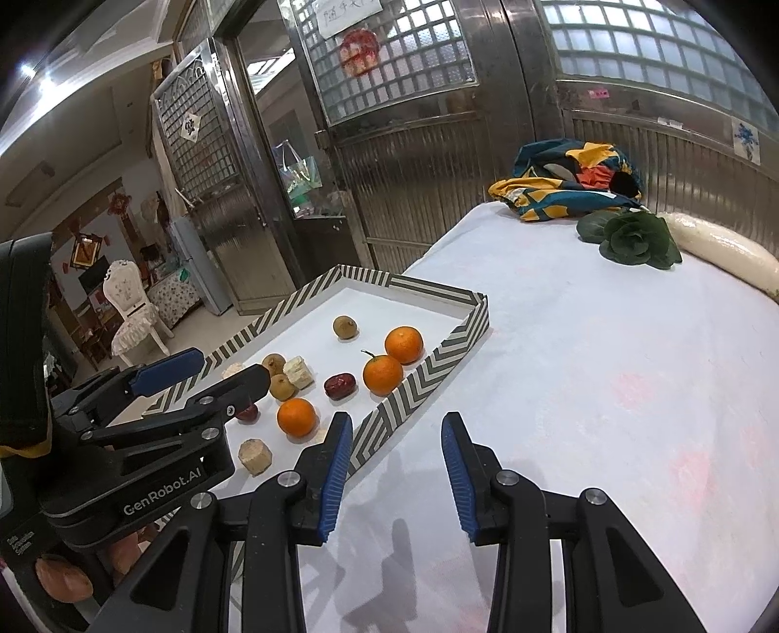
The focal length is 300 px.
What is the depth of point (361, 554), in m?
0.151
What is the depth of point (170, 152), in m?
1.404
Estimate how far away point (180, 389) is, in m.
0.282
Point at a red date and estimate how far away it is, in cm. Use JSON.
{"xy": [339, 385], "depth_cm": 24.5}
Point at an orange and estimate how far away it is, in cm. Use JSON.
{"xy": [296, 416], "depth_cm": 22.1}
